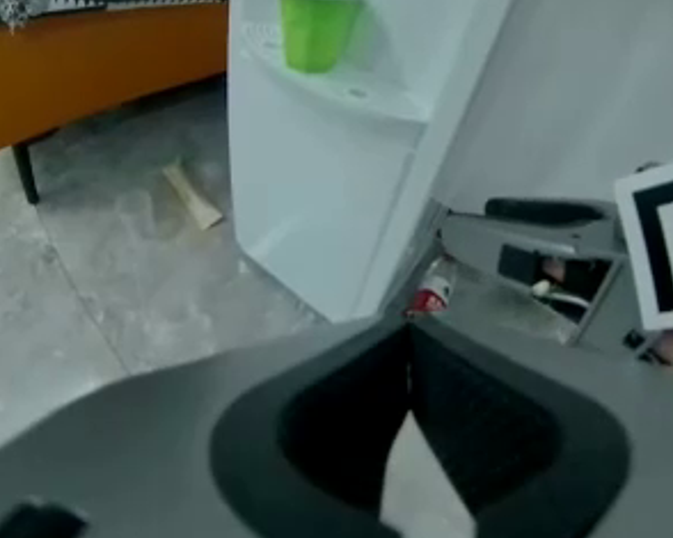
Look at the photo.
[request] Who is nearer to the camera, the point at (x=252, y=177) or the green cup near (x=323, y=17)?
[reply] The green cup near (x=323, y=17)
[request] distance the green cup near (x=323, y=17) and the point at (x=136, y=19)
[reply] 0.532 m
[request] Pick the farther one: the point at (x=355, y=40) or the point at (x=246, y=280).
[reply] The point at (x=246, y=280)
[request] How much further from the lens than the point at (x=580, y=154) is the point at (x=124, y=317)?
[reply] 0.150 m
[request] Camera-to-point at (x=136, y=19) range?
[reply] 0.507 m
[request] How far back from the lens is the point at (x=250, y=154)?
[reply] 0.464 m
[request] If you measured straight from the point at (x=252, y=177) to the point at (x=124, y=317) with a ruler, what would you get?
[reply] 0.342 m
